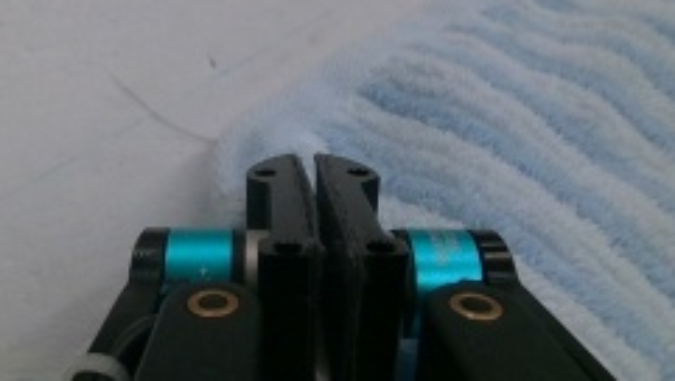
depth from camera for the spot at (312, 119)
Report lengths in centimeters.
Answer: 13.8cm
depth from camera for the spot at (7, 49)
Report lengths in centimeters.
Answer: 13.1cm
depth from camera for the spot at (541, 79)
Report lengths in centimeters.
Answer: 17.4cm
